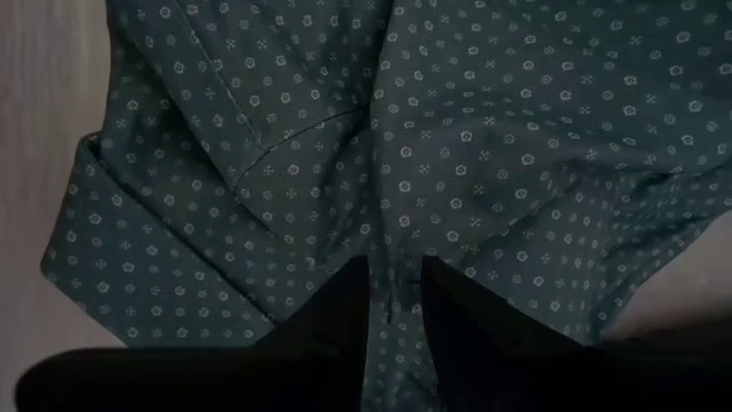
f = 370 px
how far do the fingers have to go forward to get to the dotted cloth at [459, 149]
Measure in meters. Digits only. 0.051
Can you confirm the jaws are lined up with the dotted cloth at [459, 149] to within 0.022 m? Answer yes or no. no
